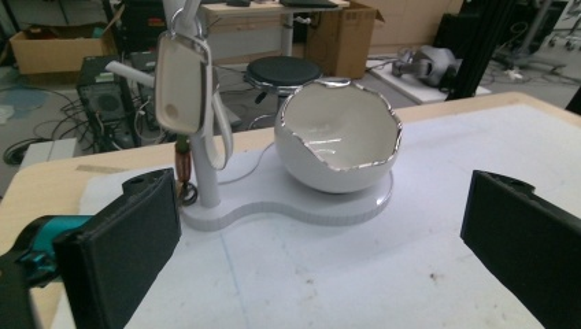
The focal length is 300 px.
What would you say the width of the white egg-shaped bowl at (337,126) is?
About 124 millimetres.
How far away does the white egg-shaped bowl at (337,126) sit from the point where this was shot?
About 374 millimetres.
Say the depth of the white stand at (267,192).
About 329 millimetres.
